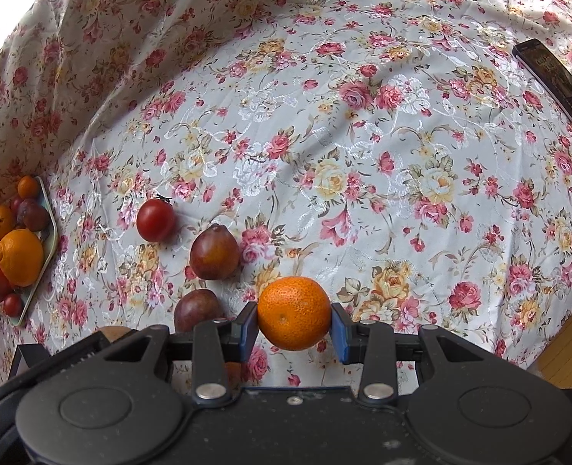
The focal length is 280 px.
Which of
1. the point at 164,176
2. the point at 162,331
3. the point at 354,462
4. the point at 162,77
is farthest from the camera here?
the point at 162,77

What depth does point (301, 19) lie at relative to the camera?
25.9 centimetres

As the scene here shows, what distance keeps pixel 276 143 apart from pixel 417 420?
210mm

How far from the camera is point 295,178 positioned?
212 mm

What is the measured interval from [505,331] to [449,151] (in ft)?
0.49

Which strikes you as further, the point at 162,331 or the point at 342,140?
the point at 342,140

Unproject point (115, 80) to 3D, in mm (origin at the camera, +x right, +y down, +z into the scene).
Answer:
(-197, -175, 252)

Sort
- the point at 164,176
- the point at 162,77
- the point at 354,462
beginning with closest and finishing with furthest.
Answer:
1. the point at 354,462
2. the point at 164,176
3. the point at 162,77

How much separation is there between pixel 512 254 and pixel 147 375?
234 millimetres

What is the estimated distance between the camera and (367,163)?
8.05 inches

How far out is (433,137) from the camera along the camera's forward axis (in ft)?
0.65

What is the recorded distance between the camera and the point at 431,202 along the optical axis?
190 millimetres

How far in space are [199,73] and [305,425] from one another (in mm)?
316

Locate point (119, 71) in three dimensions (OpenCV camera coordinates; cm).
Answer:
(-19.1, -18.3, 24.8)

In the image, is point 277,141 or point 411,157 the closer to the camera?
point 411,157

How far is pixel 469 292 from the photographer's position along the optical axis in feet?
0.56

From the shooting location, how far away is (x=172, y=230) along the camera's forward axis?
0.737ft

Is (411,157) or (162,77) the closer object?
(411,157)

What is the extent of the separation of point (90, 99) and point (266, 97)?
22.0 centimetres

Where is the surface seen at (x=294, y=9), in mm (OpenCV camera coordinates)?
(7, -266, 265)

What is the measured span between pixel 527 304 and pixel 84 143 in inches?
18.21

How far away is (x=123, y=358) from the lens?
68 millimetres

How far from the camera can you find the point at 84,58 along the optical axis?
0.21 meters
